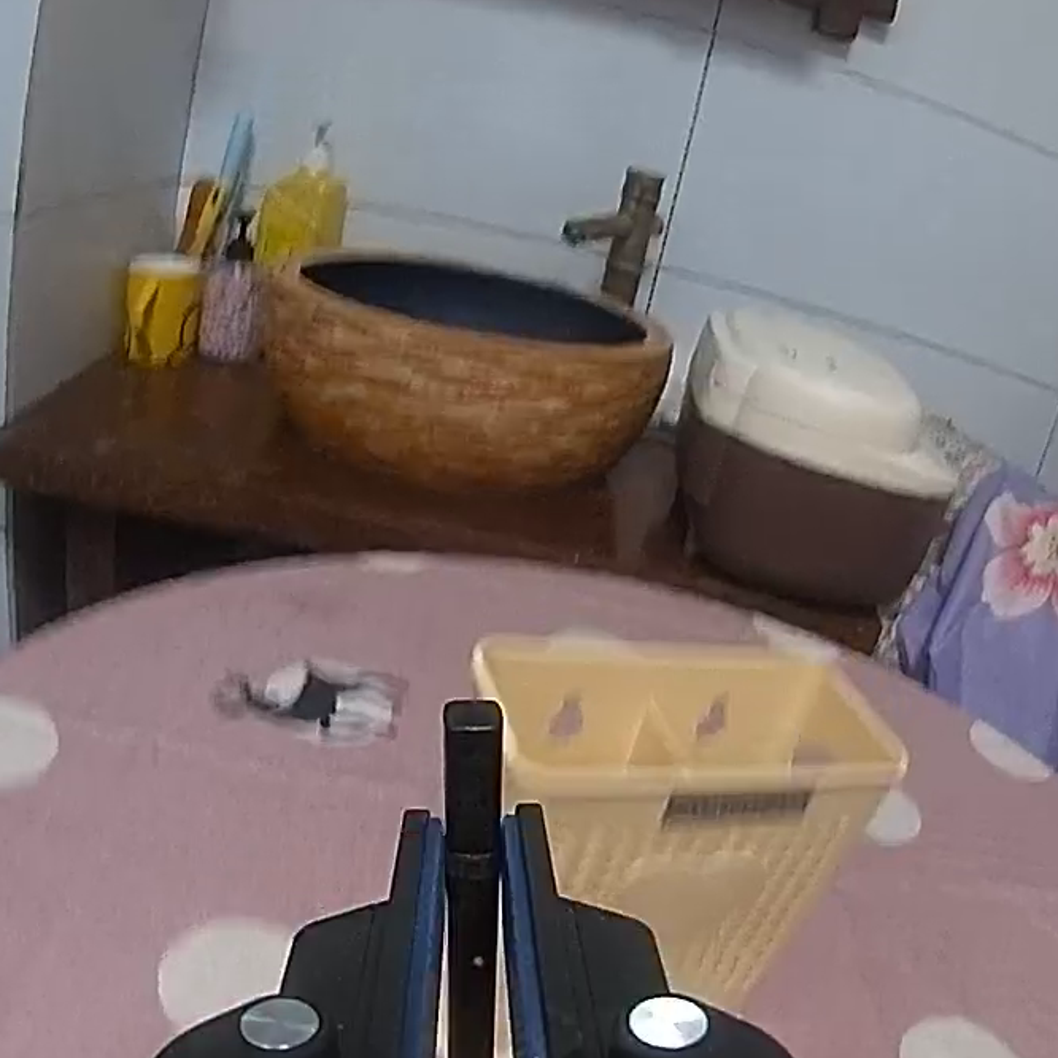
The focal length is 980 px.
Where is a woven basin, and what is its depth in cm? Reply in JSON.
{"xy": [431, 370], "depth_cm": 74.5}
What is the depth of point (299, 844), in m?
0.44
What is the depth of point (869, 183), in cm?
104.1
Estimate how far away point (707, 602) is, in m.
0.74
